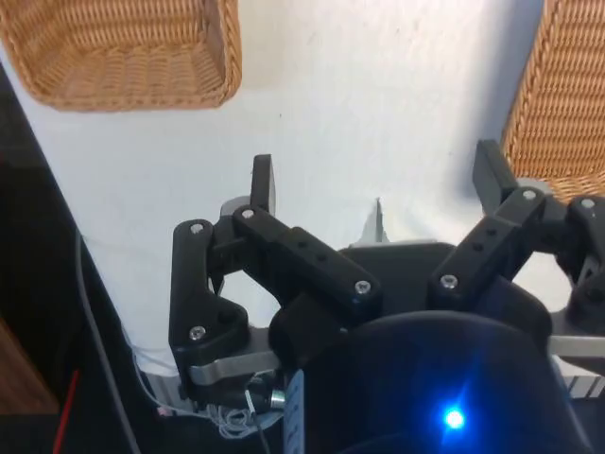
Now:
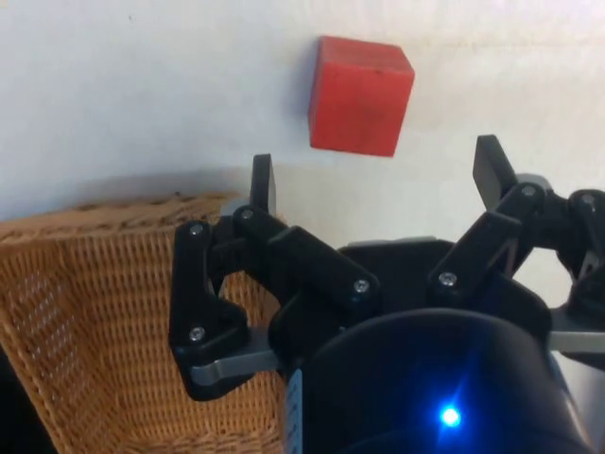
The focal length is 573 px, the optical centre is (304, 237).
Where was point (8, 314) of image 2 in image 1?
out of view
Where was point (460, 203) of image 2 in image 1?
out of view
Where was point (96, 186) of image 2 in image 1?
out of view
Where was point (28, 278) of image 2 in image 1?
out of view
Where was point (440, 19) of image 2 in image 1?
out of view
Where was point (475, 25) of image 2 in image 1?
out of view
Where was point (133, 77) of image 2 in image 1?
out of view
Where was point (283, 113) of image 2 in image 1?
out of view
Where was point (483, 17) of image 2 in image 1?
out of view
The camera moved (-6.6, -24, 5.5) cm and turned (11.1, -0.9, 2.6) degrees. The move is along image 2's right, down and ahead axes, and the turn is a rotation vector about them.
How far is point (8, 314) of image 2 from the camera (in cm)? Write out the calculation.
Same point in image 1: out of view, so can't triangulate
Estimated depth ≈ 37.4 cm
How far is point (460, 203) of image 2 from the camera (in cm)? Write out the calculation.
Same point in image 1: out of view, so can't triangulate
Estimated depth ≈ 40.7 cm
